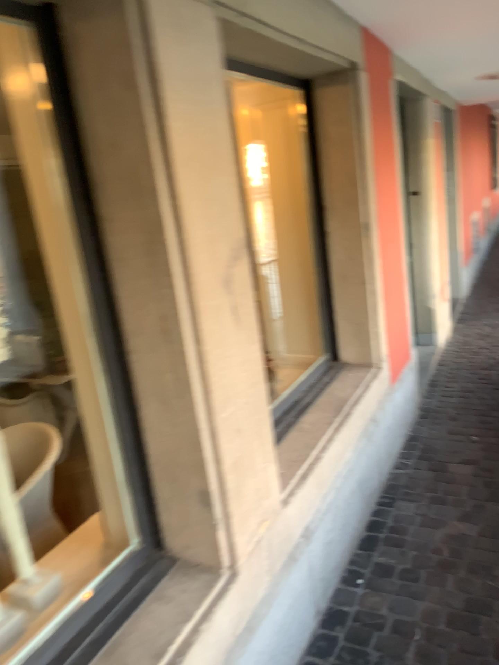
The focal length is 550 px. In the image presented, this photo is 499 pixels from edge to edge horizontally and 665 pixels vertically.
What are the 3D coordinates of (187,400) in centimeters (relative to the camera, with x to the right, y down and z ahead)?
(-15, 16, 130)

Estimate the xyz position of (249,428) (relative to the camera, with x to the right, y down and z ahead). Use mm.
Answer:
(-3, 269, 1507)

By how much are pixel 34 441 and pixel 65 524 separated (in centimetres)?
49

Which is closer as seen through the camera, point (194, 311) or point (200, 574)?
point (194, 311)

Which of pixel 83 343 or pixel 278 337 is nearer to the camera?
pixel 83 343

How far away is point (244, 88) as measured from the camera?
8.44 ft

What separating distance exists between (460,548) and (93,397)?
1.55 m

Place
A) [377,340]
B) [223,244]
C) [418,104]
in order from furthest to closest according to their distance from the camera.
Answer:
[418,104] → [377,340] → [223,244]

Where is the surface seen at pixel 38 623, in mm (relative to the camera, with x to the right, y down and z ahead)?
(-528, 732, 1373)

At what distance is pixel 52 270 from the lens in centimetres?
151

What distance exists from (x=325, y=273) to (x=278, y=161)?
0.60m

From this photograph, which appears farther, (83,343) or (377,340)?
(377,340)

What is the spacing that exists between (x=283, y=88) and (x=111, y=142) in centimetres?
158

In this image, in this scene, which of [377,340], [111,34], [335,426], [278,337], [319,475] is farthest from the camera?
[278,337]

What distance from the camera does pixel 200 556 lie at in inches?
56.1

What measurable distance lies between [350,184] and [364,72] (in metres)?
0.55

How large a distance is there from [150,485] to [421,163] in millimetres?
3663

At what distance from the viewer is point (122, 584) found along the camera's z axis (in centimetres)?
138

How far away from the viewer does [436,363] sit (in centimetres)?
418

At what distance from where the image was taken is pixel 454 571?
6.61 ft

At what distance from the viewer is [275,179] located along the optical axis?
2752 mm

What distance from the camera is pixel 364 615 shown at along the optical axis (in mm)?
1859

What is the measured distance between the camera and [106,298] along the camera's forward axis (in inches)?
52.1
